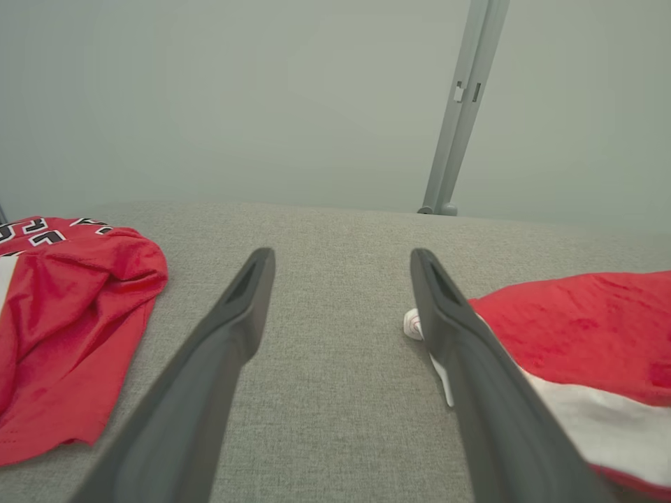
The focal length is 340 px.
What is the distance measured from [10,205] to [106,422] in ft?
2.730

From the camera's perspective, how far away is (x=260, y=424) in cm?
20.1

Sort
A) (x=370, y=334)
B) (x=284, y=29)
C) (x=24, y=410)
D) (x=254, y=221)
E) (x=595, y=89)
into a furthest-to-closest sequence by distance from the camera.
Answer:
1. (x=595, y=89)
2. (x=284, y=29)
3. (x=254, y=221)
4. (x=370, y=334)
5. (x=24, y=410)

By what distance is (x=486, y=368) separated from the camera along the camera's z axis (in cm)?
6.6

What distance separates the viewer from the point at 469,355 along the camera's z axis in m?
0.070

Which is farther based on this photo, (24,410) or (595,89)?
(595,89)

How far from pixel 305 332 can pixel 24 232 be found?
250mm

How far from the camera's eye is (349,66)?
1.998 ft

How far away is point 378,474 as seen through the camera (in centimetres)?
18.6

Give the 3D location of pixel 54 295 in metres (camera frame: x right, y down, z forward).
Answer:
(-0.197, 0.031, 0.234)

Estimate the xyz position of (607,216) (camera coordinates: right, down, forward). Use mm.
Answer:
(654, -85, 810)

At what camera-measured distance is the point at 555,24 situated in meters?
0.589

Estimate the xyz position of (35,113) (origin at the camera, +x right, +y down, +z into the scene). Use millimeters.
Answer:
(-579, -267, 627)

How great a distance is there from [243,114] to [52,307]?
518 mm

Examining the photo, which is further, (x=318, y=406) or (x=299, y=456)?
(x=318, y=406)

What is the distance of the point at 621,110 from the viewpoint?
2.204ft

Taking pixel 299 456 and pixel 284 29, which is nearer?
pixel 299 456

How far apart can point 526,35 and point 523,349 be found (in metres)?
0.645

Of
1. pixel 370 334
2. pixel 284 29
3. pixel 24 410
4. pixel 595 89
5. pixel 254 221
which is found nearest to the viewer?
pixel 24 410

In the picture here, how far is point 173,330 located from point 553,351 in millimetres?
250

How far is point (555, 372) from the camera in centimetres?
18.9

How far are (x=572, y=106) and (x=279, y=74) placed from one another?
0.579m

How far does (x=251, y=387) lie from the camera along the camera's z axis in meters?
0.219
